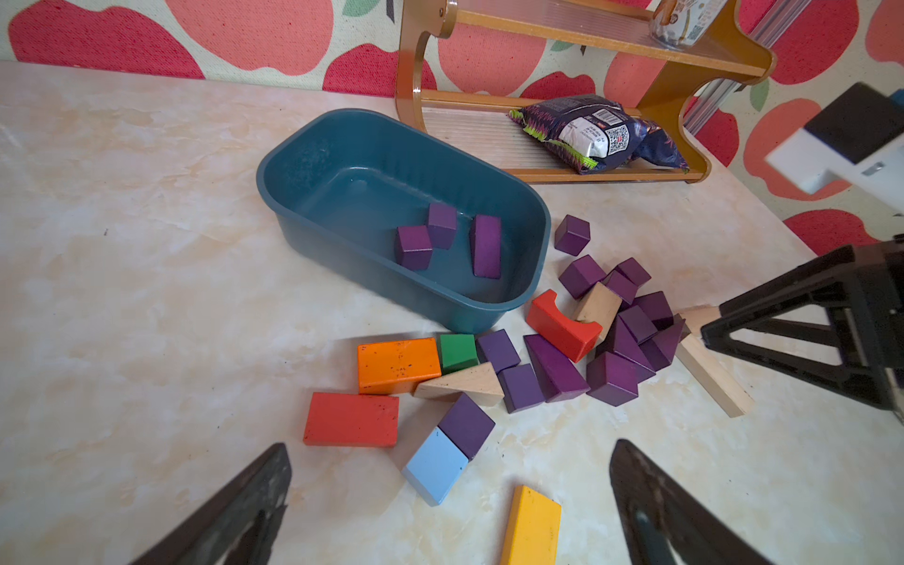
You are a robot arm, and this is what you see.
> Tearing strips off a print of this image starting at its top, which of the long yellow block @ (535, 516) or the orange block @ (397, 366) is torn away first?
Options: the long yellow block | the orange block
the orange block
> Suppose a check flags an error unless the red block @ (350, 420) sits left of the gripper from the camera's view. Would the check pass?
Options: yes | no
yes
